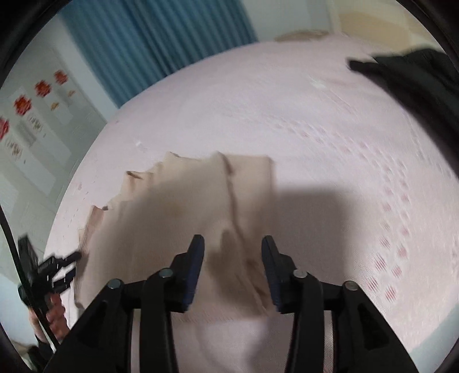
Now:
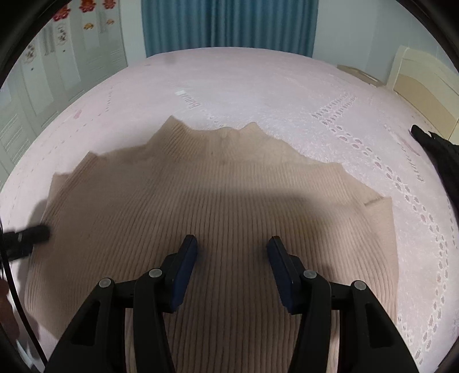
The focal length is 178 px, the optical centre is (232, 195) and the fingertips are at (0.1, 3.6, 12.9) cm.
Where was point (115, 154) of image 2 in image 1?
[110, 203]
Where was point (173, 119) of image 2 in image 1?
[126, 174]
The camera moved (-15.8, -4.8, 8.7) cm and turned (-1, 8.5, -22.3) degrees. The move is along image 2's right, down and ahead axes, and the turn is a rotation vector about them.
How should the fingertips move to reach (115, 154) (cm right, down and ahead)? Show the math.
In image 1: (110, 203)
Lens distortion: too large to triangulate
Depth by eye ≈ 18.6 cm
Right of the camera ≈ -14.9 cm
Down from the camera ≈ -5.2 cm
Offset = (right, down, depth) - fingertips = (-14.9, -5.2, 18.6) - (0.1, 3.6, 12.9) = (-15.0, -8.8, 5.7) cm
If I closed now, would that point be between the fingertips? no
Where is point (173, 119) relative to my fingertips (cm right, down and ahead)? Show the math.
In image 1: (126, 174)
Lens distortion: too large to triangulate
Depth by eye ≈ 19.8 cm
Right of the camera ≈ -7.4 cm
Down from the camera ≈ -9.4 cm
Offset = (right, down, depth) - fingertips = (-7.4, -9.4, 19.8) - (0.1, 3.6, 12.9) = (-7.5, -13.0, 6.9) cm
If I closed now, would that point be between the fingertips? no
